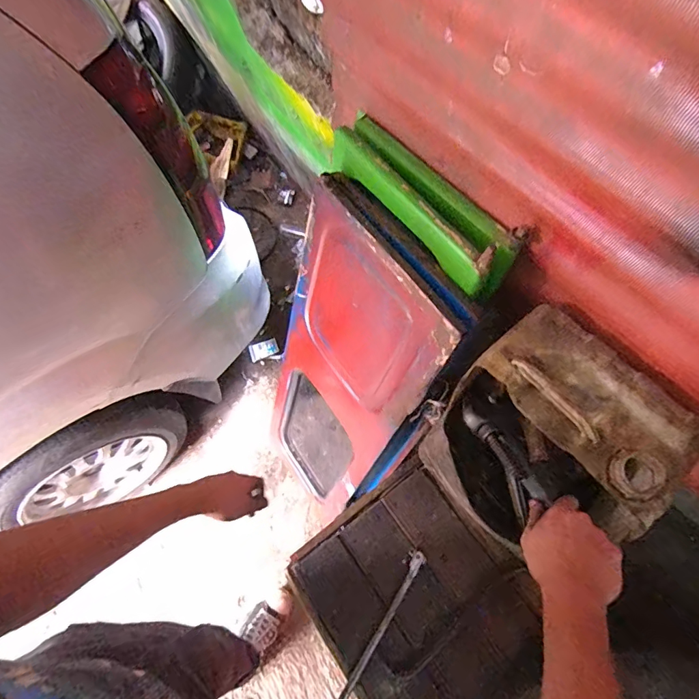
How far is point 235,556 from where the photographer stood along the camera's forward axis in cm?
142.9

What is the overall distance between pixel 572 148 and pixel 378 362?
17.49 inches

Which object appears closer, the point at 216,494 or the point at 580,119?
the point at 580,119

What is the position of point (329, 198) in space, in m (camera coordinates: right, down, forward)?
(-0.032, -0.236, 0.700)

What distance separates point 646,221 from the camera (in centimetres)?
47.0

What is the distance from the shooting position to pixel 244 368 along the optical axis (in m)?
1.66

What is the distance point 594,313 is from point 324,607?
638mm

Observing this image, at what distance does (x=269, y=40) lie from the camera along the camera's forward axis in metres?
1.20

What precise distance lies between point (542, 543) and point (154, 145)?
0.89 metres

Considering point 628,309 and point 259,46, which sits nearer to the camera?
point 628,309

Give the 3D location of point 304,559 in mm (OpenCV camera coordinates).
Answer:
(-80, 374, 795)

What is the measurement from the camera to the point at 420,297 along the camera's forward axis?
624 mm

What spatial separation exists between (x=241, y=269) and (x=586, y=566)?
94.2 centimetres

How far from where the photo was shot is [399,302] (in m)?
0.68

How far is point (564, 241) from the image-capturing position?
1.908 feet

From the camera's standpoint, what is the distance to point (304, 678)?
122.0 centimetres

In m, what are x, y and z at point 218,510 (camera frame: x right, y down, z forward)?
(-0.180, 0.220, 0.611)

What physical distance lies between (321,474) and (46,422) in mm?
922

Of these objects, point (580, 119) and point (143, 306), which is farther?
point (143, 306)

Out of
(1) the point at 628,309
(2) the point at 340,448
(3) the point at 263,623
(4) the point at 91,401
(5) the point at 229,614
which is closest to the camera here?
(1) the point at 628,309

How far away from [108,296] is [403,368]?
66.0 centimetres

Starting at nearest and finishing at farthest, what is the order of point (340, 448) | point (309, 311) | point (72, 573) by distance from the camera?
1. point (72, 573)
2. point (309, 311)
3. point (340, 448)

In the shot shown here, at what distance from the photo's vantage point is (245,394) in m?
1.65
